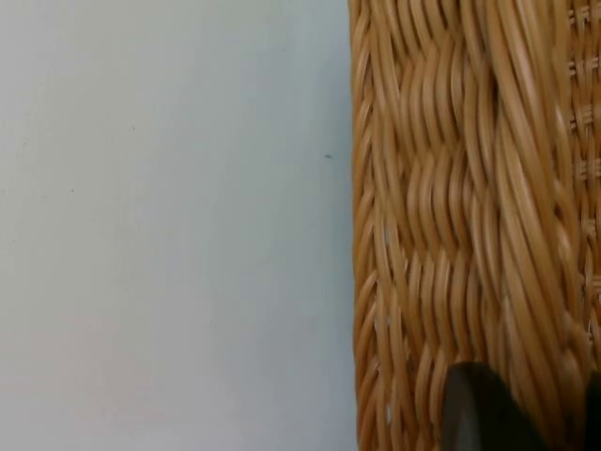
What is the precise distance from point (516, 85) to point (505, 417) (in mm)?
61

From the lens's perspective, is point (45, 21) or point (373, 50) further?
point (45, 21)

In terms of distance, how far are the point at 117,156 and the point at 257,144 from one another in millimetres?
84

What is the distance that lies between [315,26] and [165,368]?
0.753 ft

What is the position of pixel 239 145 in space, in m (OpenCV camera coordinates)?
(-0.036, -0.051, 0.323)

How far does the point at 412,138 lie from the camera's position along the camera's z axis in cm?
13.6

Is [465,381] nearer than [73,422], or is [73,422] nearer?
[465,381]

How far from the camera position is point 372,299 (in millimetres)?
152

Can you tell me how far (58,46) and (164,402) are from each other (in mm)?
173

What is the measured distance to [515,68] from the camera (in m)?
0.112

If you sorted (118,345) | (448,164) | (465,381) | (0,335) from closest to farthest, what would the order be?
(465,381)
(448,164)
(0,335)
(118,345)

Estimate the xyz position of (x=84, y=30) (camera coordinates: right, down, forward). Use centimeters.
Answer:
(-10.3, -9.7, 27.3)

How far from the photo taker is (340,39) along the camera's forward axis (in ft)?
1.256

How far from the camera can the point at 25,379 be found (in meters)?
0.242

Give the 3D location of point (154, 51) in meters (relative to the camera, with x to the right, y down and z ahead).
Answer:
(-0.076, -0.094, 0.295)

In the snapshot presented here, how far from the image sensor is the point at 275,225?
0.333 m

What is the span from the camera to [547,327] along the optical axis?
109 mm

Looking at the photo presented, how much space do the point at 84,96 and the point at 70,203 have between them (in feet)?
0.168

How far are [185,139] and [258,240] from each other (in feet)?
0.223

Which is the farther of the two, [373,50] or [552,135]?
[373,50]

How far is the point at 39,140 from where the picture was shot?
25.5 centimetres

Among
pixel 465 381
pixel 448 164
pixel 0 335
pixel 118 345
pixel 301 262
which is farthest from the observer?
pixel 301 262

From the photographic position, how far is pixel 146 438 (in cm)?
27.3
